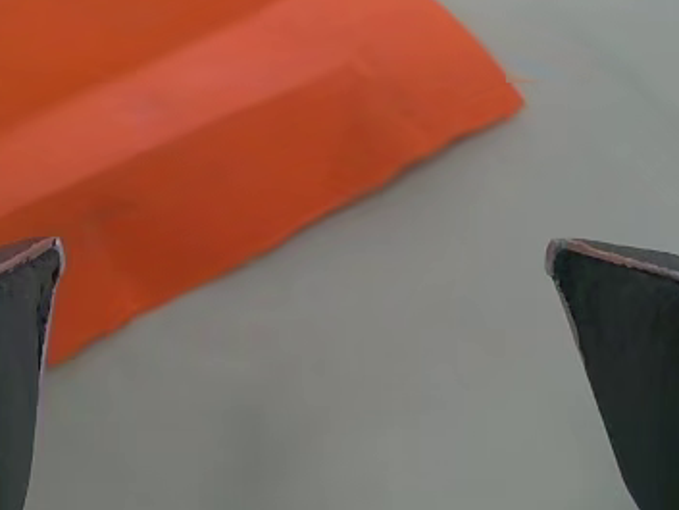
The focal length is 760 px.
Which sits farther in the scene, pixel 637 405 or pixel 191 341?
pixel 191 341

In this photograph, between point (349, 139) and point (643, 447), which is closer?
point (643, 447)

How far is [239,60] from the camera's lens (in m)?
0.187

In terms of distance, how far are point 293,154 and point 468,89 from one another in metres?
0.050

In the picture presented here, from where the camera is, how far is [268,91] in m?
0.181

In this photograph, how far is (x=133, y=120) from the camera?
17.3 cm

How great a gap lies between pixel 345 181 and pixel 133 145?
5.0 cm

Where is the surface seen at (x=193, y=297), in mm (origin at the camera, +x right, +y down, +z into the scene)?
(-32, 9, 162)

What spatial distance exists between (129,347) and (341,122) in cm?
7.3

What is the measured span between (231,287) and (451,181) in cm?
5.9

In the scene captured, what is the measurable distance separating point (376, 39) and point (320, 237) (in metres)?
0.059

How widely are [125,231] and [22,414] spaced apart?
0.082 metres

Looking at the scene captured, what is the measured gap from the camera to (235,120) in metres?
0.176

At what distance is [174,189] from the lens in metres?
0.167

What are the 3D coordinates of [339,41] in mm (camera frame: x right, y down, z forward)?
(0, -56, 193)

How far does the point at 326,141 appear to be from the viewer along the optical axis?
180 mm

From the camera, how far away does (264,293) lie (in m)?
0.164

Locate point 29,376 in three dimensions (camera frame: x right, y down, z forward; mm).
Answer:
(-37, 15, 89)

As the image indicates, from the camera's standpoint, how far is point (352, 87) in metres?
0.186

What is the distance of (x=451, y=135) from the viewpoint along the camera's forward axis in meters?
0.187
